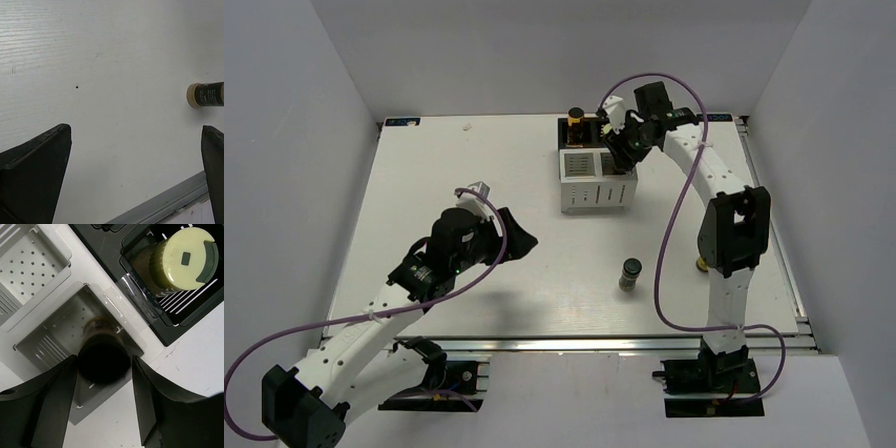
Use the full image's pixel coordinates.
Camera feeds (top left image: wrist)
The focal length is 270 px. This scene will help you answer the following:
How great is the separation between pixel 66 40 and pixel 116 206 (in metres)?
0.214

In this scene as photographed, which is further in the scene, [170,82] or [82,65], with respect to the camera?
[170,82]

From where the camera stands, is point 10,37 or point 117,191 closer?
point 10,37

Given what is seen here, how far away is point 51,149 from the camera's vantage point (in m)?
0.124

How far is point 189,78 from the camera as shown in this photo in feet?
1.345

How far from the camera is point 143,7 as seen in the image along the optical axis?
0.364 m

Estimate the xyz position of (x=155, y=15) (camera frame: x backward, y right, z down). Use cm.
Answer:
(-37.6, 6.4, -14.0)

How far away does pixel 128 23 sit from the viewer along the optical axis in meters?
0.352

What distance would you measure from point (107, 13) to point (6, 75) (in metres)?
0.144

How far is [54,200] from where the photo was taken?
12.9 centimetres

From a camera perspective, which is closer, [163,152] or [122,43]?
[122,43]

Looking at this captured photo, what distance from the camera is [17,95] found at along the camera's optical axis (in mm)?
287

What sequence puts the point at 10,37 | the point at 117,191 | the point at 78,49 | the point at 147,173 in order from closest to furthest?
the point at 10,37, the point at 78,49, the point at 117,191, the point at 147,173

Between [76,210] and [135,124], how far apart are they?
5.05 inches

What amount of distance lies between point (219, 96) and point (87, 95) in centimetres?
18.1

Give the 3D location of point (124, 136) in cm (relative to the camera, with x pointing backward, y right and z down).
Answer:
(-35.1, 1.7, 3.2)

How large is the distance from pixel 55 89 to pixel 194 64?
0.230 meters

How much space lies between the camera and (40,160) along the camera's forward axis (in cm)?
11.3

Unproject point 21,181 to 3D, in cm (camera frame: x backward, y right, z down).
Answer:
(-9.6, -3.1, 2.4)

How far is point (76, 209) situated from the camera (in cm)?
32.1

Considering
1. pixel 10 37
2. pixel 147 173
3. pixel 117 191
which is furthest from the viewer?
pixel 147 173

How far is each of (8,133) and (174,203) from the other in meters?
0.256

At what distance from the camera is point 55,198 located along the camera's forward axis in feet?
0.427
